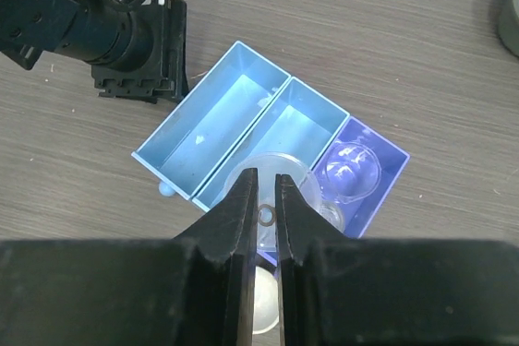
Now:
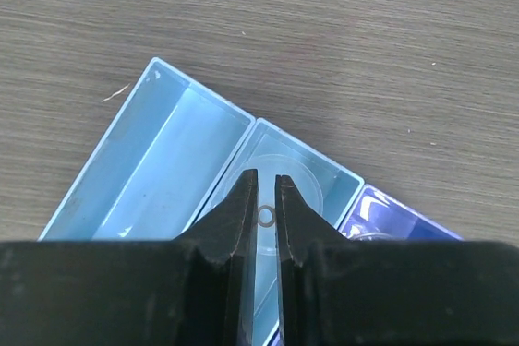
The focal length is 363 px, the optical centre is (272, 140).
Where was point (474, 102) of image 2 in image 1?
[421, 104]
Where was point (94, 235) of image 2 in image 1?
[173, 158]
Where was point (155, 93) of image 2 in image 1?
[233, 66]
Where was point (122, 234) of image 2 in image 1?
[191, 159]
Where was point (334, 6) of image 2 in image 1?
[338, 42]
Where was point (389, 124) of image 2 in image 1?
[368, 111]
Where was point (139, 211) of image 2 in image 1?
[205, 146]
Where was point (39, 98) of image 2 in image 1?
hidden
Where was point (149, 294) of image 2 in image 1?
on the gripper
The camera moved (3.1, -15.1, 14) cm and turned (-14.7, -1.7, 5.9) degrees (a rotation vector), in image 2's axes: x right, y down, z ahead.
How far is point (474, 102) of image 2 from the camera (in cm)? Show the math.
In image 1: (421, 104)
Lens distortion: small
With the camera's turn undone = (421, 104) rotated by (14.7, 1.7, -5.9) degrees = (434, -13)
Shift in y = -13 − 102 = -115 px
Pixels from centre = -13 − 140 = -153 px
Depth = (focal length × move down − pixels from centre × move ahead) ÷ shift = (363 × (-15.1) − (-153) × 14) ÷ (-115) = (-5481.3 − (-2142)) ÷ (-115) = -3339.3 ÷ (-115) = 29.0 cm
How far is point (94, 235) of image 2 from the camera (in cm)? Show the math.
In image 1: (173, 158)
Lens distortion: small
With the camera's turn undone = (173, 158) rotated by (14.7, 1.7, -5.9) degrees = (180, 74)
Shift in y = 74 − 235 = -161 px
Pixels from centre = 74 − 140 = -66 px
Depth = (focal length × move down − pixels from centre × move ahead) ÷ shift = (363 × (-15.1) − (-66) × 14) ÷ (-161) = (-5481.3 − (-924)) ÷ (-161) = -4557.3 ÷ (-161) = 28.3 cm
